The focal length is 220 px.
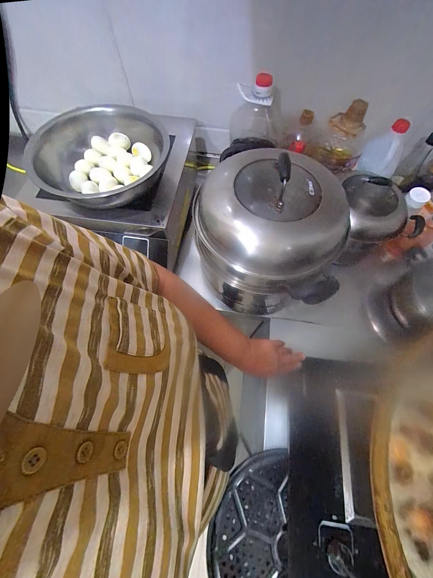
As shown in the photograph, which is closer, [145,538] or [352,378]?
[145,538]

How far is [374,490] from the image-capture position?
0.245m

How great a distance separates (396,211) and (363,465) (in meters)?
0.601

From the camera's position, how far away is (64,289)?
198mm

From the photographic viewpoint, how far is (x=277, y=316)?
2.186 feet

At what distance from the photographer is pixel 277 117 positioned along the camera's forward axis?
63.7 centimetres

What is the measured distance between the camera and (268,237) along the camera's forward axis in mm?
409

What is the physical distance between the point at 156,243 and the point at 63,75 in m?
0.747

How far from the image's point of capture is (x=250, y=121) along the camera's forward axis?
0.674 meters

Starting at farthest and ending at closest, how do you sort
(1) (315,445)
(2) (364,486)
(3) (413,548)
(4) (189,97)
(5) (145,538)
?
(4) (189,97) > (1) (315,445) > (2) (364,486) > (3) (413,548) > (5) (145,538)

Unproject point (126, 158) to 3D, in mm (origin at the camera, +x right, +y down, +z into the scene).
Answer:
(-241, -351, 606)

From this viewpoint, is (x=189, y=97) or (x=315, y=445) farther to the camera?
(x=189, y=97)

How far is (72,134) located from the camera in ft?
1.900

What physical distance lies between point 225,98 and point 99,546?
896mm

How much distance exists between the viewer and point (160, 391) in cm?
23.4

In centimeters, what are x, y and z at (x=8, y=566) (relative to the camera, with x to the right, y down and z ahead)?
(-10.6, 14.1, 11.4)

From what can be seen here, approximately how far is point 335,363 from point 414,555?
11.04 inches

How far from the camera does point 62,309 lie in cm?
18.7

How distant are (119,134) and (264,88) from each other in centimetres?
40.7

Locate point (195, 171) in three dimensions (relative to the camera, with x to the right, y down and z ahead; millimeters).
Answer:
(-85, -472, 903)

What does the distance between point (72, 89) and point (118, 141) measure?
457 mm

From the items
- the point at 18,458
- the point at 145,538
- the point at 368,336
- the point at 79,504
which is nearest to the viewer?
the point at 18,458
